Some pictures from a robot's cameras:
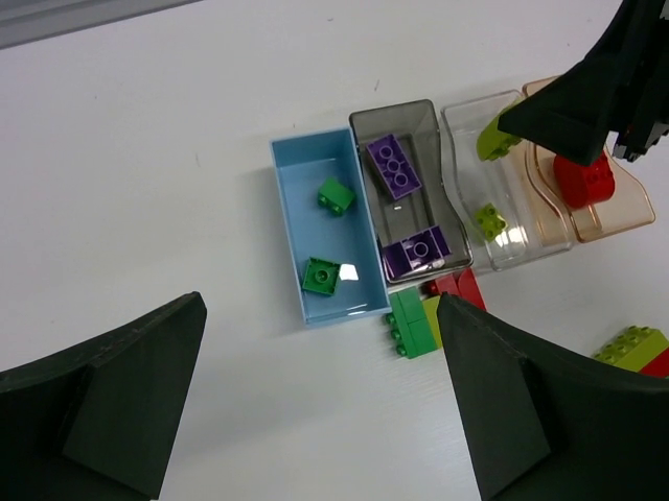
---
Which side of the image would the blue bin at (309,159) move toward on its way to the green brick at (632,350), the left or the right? Right.
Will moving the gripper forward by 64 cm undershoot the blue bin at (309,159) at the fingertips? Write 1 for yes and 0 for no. 0
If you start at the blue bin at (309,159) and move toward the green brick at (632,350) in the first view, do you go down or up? Down.
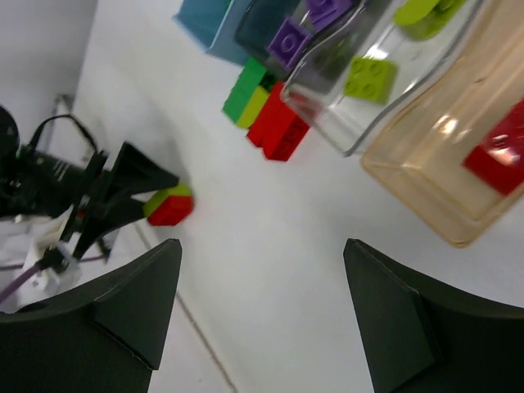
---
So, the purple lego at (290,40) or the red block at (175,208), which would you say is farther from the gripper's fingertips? The red block.
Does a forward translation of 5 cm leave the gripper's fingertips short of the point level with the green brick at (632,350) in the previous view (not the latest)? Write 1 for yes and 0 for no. 1
